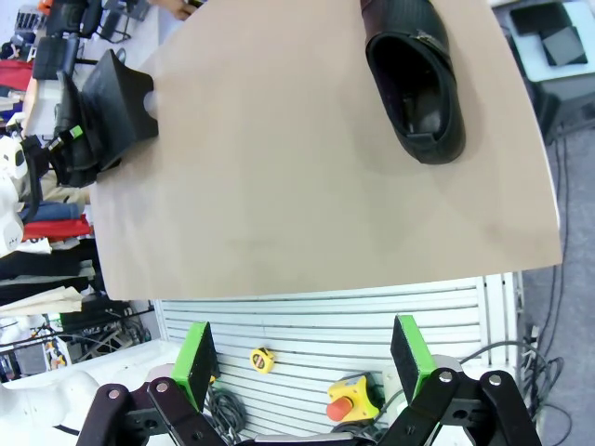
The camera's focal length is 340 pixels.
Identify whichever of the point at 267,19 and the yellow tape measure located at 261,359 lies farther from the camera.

the yellow tape measure located at 261,359

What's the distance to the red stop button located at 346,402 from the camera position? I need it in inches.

approx. 21.5 inches

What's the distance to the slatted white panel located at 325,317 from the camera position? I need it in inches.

approx. 25.7 inches

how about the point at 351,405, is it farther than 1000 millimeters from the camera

no

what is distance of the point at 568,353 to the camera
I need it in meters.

approx. 0.904 meters

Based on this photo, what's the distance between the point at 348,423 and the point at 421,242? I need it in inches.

approx. 18.2 inches

